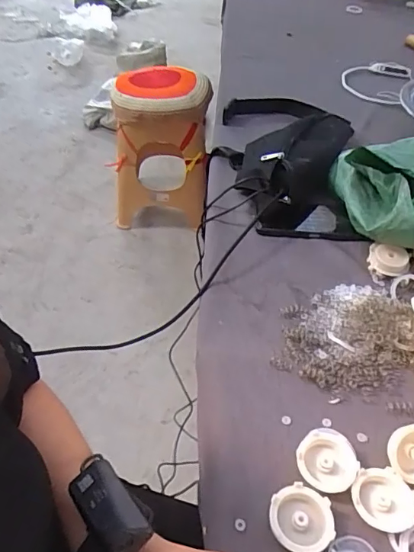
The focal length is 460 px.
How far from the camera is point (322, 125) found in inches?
32.77

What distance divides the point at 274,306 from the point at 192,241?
47.19 inches

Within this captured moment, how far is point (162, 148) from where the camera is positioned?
1.864 meters

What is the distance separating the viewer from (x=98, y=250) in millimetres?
1651

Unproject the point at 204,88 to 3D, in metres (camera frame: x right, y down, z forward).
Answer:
(-0.008, -0.616, 1.491)

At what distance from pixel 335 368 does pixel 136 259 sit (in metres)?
1.205

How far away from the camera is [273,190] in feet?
2.335

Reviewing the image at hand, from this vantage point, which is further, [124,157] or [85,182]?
[85,182]

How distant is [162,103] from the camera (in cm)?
143.6

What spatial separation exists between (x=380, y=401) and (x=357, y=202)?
29.8 cm

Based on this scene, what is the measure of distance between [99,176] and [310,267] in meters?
1.549

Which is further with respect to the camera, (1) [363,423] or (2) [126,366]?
(2) [126,366]

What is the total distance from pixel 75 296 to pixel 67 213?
44.7cm

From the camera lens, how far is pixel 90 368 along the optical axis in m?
1.345

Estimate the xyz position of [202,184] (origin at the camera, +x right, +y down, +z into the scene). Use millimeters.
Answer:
(-17, -327, 1619)

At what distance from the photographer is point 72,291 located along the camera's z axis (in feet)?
5.088

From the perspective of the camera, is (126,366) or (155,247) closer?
(126,366)

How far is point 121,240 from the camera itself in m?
1.725

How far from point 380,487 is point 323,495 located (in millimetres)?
58

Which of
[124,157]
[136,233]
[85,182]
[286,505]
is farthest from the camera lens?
[85,182]

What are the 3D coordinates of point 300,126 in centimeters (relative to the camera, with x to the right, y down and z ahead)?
(16.7, -26.6, 81.6)

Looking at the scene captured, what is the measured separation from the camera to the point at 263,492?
1.369ft

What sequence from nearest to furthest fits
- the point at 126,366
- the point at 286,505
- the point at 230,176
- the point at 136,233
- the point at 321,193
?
1. the point at 286,505
2. the point at 321,193
3. the point at 230,176
4. the point at 126,366
5. the point at 136,233
